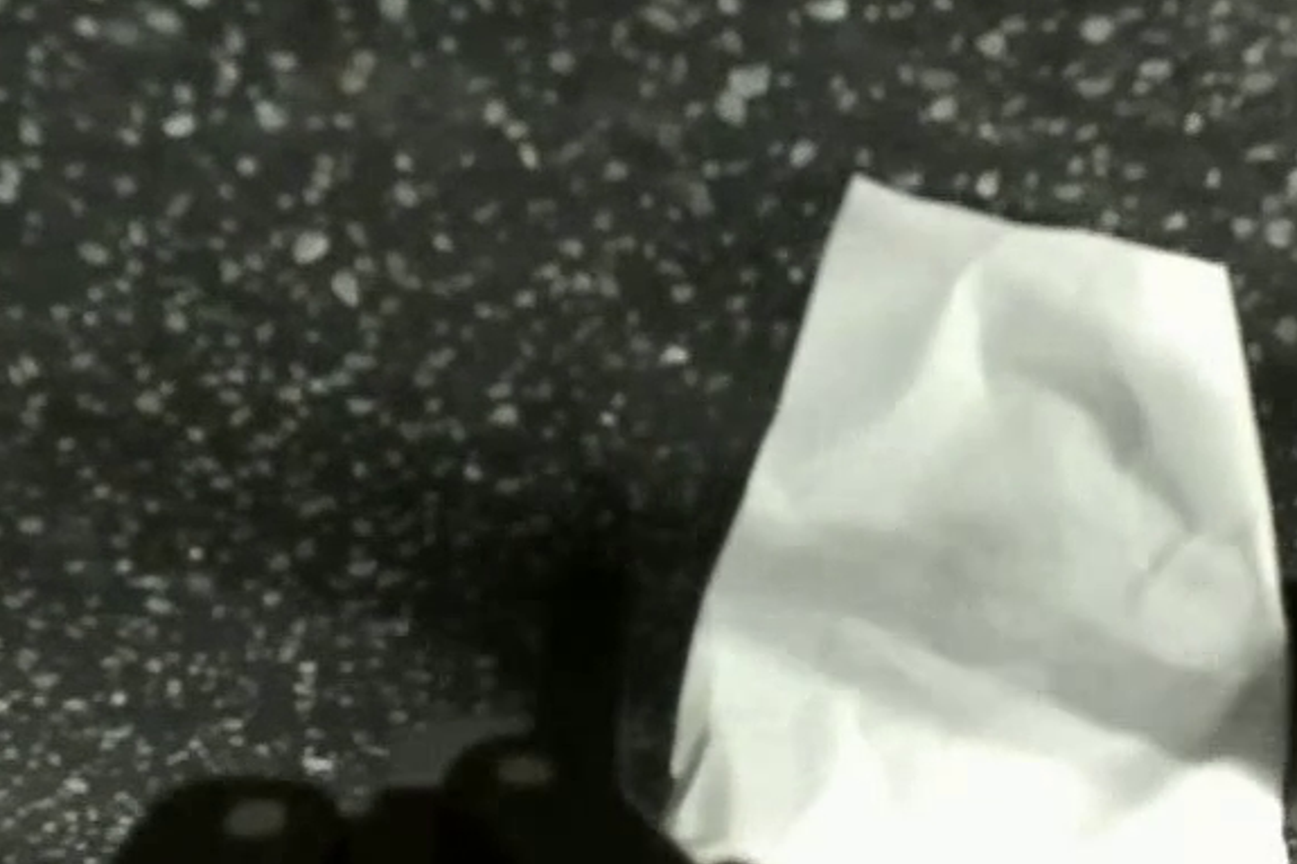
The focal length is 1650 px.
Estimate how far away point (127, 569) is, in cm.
16.2
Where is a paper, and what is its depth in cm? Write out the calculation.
Location: (977, 738)
Endpoints: (720, 561), (1285, 692)
Size in pixels = sqrt((1285 - 720)**2 + (692 - 561)**2) = 580 px
Actual size ~ 5.4 cm
Depth = focal length * actual size / size in pixels = 1650 * 5.4 / 580 = 15.4 cm
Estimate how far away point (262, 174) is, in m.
0.130
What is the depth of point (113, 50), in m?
0.122
